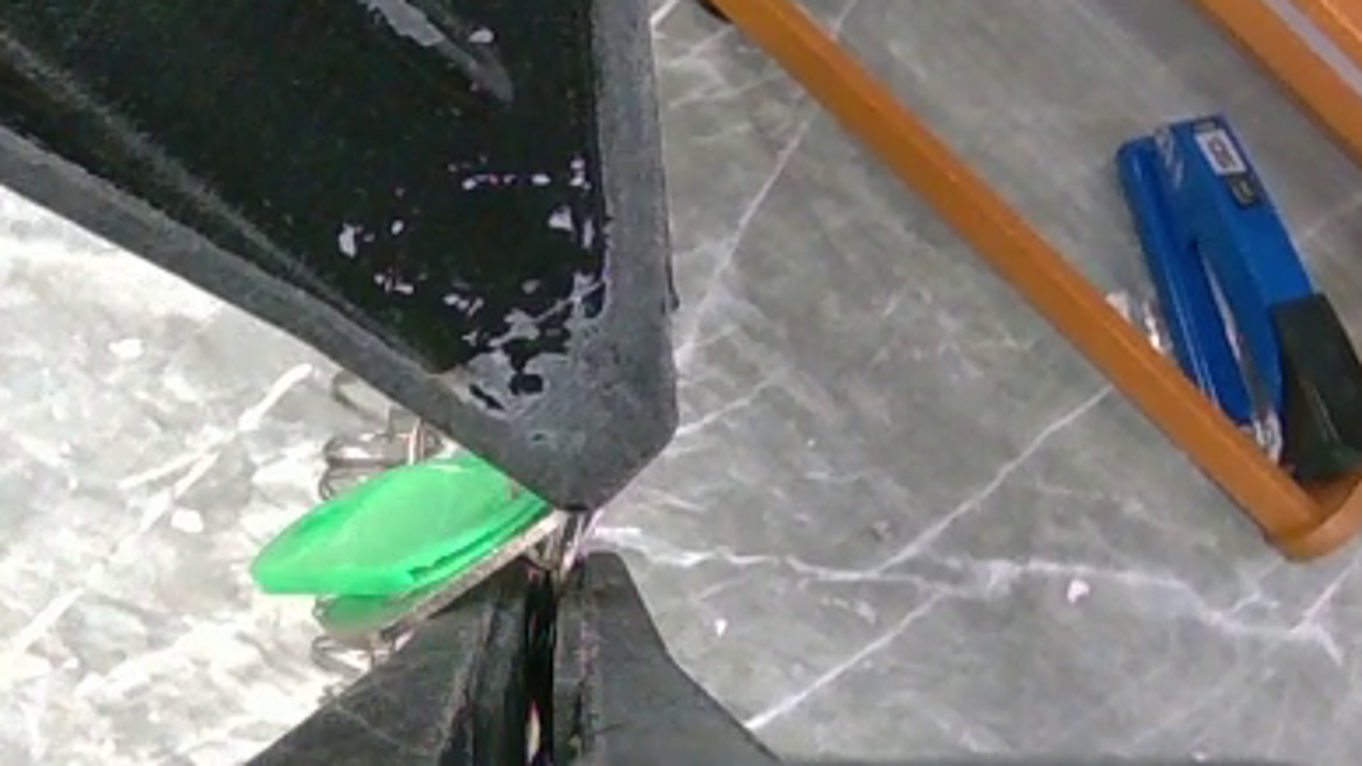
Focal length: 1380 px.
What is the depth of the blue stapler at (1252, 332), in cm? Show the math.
Physical size ≈ 14.8 cm
Opposite edges: (1147, 139), (1331, 477)
Size in the image = √((1331 − 1147)² + (477 − 139)²) = 385 px
Depth = focal length × physical size ÷ size in the image = 1380 × 14.8 ÷ 385 = 53.0 cm
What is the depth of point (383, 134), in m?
0.10
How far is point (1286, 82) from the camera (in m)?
0.59
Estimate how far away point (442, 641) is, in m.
0.12
